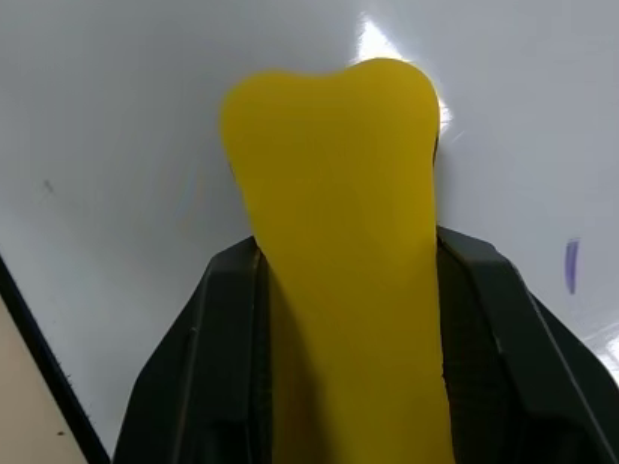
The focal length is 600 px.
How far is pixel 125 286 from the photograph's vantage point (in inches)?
4.74

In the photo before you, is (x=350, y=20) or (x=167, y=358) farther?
(x=350, y=20)

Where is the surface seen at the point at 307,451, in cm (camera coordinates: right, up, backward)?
(0.0, -3.3, -9.1)

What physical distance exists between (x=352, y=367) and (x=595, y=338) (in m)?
0.045

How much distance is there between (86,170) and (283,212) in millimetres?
57

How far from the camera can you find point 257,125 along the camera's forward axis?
91mm

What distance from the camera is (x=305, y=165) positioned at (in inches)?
3.53

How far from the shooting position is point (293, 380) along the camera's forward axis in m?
0.091

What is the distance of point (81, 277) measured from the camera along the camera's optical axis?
122 millimetres

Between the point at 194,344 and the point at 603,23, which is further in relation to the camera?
the point at 603,23

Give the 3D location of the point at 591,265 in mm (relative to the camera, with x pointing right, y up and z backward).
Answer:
(49, -6, -105)

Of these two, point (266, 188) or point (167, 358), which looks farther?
point (266, 188)

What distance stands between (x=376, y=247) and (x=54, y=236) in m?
0.074

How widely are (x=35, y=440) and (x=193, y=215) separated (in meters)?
0.055

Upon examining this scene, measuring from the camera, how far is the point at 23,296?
0.407 feet

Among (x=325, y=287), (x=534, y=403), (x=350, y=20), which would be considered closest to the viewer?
(x=534, y=403)

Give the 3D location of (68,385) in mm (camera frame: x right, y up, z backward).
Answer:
(-49, -31, -120)

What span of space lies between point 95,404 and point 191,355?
0.061 meters

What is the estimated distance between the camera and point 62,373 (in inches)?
4.75

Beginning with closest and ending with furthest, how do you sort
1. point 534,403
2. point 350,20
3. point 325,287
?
point 534,403, point 325,287, point 350,20

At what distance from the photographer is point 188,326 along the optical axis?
75 mm

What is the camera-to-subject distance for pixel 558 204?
107 mm
